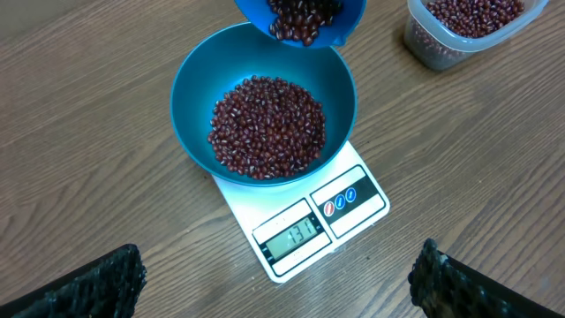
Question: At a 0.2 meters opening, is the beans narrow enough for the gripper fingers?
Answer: Yes.

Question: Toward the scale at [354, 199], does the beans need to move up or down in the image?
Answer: Down.

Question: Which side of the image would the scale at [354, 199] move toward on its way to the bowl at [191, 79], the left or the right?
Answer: Left.

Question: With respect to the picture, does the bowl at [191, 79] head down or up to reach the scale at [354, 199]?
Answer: Down.

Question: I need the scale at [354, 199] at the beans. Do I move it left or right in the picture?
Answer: Left.

